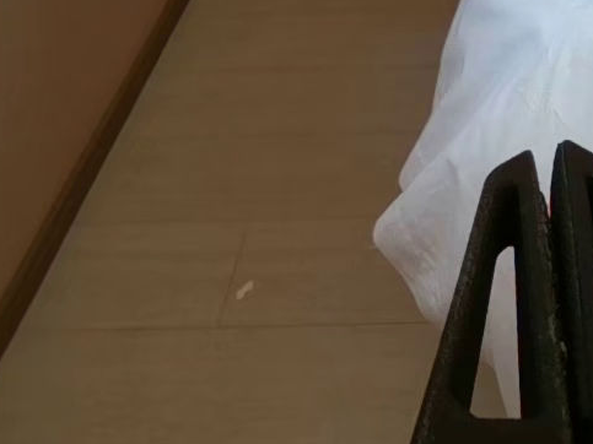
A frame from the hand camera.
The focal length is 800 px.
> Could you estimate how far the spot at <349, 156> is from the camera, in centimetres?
Roughly 124.6 cm.
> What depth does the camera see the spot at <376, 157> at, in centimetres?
123.0 cm from the camera.
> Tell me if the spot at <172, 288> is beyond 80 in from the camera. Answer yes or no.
No
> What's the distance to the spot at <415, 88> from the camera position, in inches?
52.8 in or so.
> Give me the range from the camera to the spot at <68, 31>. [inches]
Around 49.9 in.
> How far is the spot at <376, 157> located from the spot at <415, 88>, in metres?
I'd say 0.186 m.
